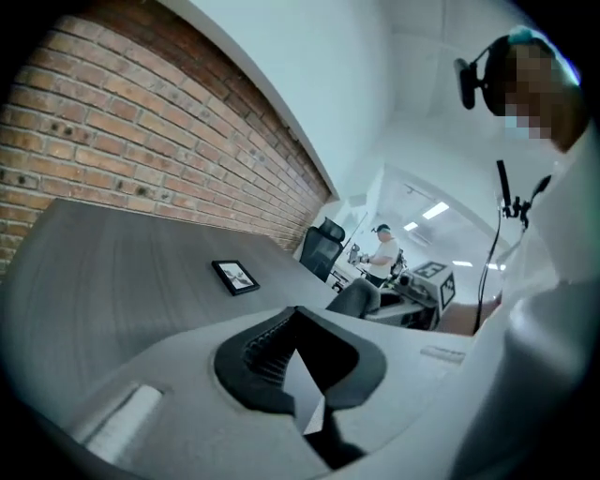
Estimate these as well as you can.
Depth to the surface at (x=305, y=169), please. Give it in feet. Write numbers in words.
three feet
How far does the surface at (x=360, y=209) sit from the surface at (x=285, y=227)? Give it in feet. Write numbers in words.
six feet
The surface at (x=360, y=209): how much farther than the surface at (x=277, y=287)? Give it in feet. Write numbers in words.
six feet
What depth would a depth sensor at the camera report for the surface at (x=309, y=110)? Give it in feet. Write numbers in words.
two feet
What's the camera's distance to the surface at (x=313, y=246)? Give it in feet. Write numbers in words.
five feet
Report the point-to-point distance between the surface at (x=277, y=287) and the surface at (x=305, y=169). Give it in feet. Write numbers in words.
three feet
Tell me the distance from the viewpoint to the surface at (x=415, y=159). Give it in feet. Write numbers in words.
four feet
Please tell me the depth of the surface at (x=285, y=227) as seen from the camera. Give it in feet. Write numbers in words.
four feet
